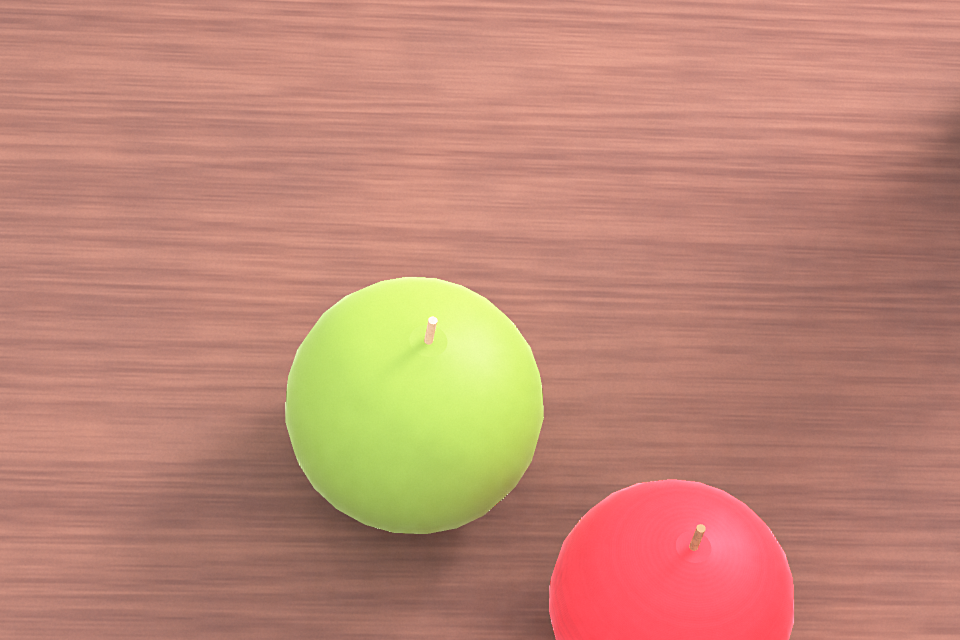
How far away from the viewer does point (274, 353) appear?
0.838 metres

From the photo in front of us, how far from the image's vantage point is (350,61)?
904 mm

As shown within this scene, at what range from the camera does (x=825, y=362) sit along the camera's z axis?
2.833 feet

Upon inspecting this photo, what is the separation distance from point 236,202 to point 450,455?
0.477 feet

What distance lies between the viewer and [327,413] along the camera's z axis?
766 millimetres

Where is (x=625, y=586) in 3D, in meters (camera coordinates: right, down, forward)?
(0.039, 0.071, 0.744)

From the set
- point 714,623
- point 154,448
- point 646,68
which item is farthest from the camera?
point 646,68

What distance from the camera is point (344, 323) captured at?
0.774 m

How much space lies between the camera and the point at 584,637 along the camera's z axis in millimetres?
751

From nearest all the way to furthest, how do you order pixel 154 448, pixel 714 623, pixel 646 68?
pixel 714 623
pixel 154 448
pixel 646 68

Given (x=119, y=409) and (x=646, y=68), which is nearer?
(x=119, y=409)

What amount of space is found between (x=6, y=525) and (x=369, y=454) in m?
0.112

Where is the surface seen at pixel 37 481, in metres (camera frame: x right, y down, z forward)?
(-0.128, 0.047, 0.803)

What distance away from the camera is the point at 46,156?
2.845 ft

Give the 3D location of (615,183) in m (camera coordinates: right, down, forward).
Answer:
(0.043, -0.044, 0.891)

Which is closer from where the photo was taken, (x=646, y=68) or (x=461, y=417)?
(x=461, y=417)

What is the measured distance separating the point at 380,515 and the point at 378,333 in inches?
2.02

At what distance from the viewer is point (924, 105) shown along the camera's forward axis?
927 mm

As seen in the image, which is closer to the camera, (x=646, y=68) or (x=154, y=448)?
(x=154, y=448)

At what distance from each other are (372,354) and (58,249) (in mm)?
134

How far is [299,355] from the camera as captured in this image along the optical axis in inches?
30.89

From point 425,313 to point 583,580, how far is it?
86mm

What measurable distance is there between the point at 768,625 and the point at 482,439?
3.65 inches
